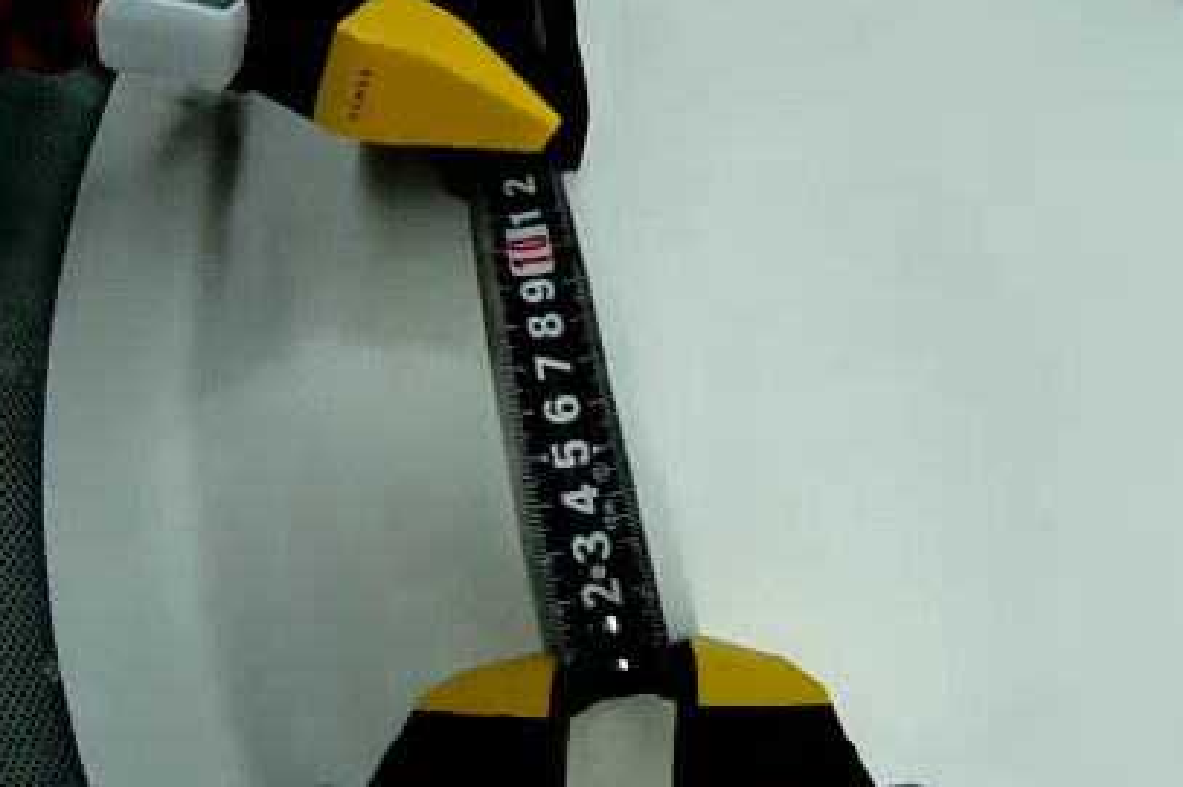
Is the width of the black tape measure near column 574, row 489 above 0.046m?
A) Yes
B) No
B) No
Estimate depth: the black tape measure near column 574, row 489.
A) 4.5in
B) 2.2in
A) 4.5in
